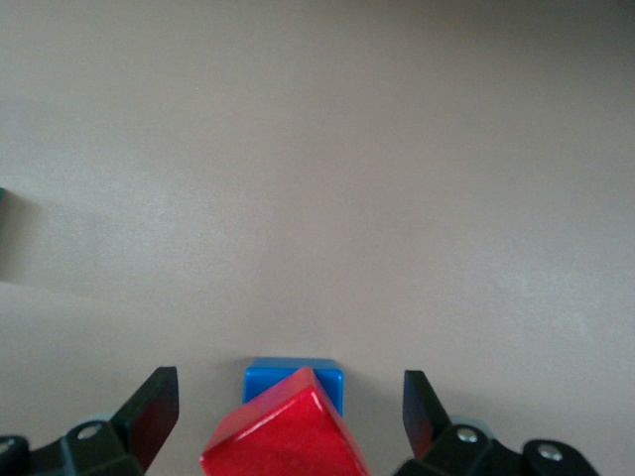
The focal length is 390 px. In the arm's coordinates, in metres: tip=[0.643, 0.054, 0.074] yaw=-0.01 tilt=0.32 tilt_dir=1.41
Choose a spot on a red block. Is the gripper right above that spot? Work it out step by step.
Red block: pixel (288, 431)
Spot straight below the gripper: (294, 379)
Gap right in the picture ≈ -0.002 m
Gap up in the picture ≈ -0.016 m
Picture right, in the arm's axes = (cos(yaw), sin(yaw)) = (cos(-0.01), sin(-0.01)) = (1.000, -0.010)
Picture up, in the arm's axes = (-sin(yaw), cos(yaw)) = (0.010, 1.000)
Move = gap right · picture right + gap up · picture up = -0.002 · (1.000, -0.010) + (-0.016) · (0.010, 1.000) = (-0.002, -0.016) m
Target = tip + move = (0.643, 0.054) + (-0.002, -0.016) = (0.641, 0.038) m
Length of the move = √((-0.002)² + (-0.016)²) = 0.016 m
Lined up (within 0.02 m)? 0.016 < 0.02, so yes
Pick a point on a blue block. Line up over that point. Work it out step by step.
Blue block: pixel (265, 371)
Spot straight below the gripper: (294, 379)
Gap right in the picture ≈ -0.015 m
Gap up in the picture ≈ 0.000 m
Picture right, in the arm's axes = (cos(yaw), sin(yaw)) = (cos(-0.01), sin(-0.01)) = (1.000, -0.010)
Picture up, in the arm's axes = (-sin(yaw), cos(yaw)) = (0.010, 1.000)
Move = gap right · picture right + gap up · picture up = -0.015 · (1.000, -0.010) + 0.000 · (0.010, 1.000) = (-0.015, 0.000) m
Target = tip + move = (0.643, 0.054) + (-0.015, 0.000) = (0.628, 0.054) m
Length of the move = √((-0.015)² + 0.000²) = 0.015 m
Lined up already (within 0.02 m)? 0.015 < 0.02, so yes
